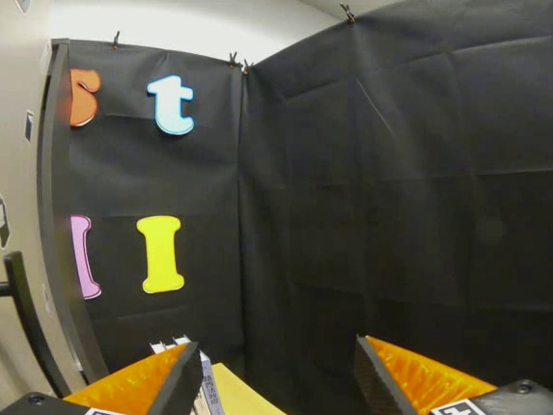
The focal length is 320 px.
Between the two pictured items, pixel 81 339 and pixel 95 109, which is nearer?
pixel 81 339

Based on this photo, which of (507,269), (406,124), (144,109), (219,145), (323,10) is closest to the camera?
(507,269)

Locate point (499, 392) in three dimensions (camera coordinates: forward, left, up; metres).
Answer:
(0.063, -0.073, -0.069)

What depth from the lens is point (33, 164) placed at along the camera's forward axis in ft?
0.970

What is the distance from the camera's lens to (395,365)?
111 millimetres

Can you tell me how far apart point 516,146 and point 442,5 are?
454 mm

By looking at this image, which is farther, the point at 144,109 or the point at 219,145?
the point at 219,145

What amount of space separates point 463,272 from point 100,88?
1128mm

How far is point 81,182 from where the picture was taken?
755 mm

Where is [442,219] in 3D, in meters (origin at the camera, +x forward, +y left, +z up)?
(0.580, -0.347, -0.029)

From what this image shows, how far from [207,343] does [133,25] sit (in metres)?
1.448

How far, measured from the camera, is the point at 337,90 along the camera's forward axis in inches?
31.29

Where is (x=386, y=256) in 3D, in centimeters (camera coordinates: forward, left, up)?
(67.7, -25.5, -12.9)

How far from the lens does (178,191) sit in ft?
3.125

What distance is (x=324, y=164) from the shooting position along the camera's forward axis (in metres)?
0.825

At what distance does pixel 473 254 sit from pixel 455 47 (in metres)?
0.525

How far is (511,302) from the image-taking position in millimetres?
452

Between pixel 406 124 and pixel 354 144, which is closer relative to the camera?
pixel 406 124

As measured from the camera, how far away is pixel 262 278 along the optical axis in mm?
1006

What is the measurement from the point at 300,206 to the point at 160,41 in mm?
872

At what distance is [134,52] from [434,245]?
1122mm

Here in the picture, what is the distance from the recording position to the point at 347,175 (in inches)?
30.24

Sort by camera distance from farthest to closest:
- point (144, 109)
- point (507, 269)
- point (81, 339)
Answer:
point (144, 109) → point (507, 269) → point (81, 339)
